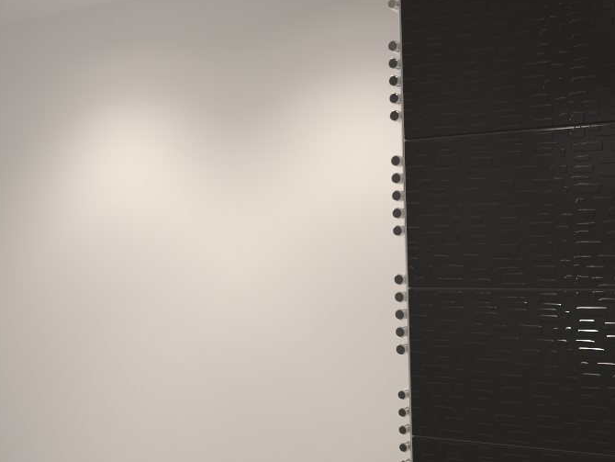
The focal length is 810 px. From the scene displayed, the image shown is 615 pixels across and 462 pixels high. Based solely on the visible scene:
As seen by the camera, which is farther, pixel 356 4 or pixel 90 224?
pixel 90 224

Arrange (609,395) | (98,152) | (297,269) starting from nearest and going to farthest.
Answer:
(609,395) → (297,269) → (98,152)

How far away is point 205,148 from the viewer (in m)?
3.25

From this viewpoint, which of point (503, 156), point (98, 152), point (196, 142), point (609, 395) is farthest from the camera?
point (98, 152)

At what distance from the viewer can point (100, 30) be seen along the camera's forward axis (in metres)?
3.52

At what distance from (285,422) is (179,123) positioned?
1.26 meters

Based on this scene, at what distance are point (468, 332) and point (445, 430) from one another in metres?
0.19

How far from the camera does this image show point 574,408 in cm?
138

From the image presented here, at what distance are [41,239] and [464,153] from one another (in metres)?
2.68

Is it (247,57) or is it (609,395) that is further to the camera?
(247,57)

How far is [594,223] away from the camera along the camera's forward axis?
1364 mm

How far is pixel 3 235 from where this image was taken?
151 inches

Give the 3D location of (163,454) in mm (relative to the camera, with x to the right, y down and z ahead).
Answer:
(-590, 917, 3361)

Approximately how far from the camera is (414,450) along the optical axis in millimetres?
1530

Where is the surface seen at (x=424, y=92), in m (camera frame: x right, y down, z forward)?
(0.22, -0.26, 1.52)

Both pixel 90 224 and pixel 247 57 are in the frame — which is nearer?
pixel 247 57

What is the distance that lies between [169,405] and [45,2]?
5.81 ft

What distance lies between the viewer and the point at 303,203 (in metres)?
3.03

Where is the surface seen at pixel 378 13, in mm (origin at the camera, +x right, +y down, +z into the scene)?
(251, -768, 2868)

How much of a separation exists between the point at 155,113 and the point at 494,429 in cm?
230

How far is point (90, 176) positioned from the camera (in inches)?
140

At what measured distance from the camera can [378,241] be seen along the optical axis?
287 cm

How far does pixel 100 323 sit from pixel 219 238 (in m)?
0.73
